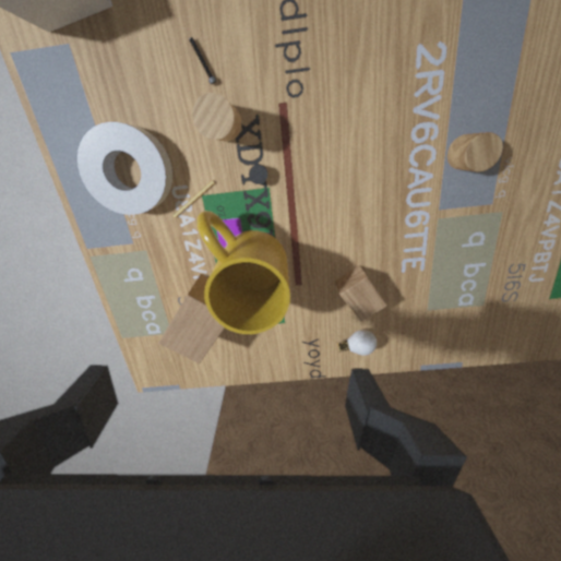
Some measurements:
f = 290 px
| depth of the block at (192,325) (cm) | 26.6 |
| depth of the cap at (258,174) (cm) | 25.0 |
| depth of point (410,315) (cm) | 32.1 |
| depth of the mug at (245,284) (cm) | 30.0 |
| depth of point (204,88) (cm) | 23.6 |
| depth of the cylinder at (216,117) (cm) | 20.2 |
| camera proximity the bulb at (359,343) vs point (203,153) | point (203,153) |
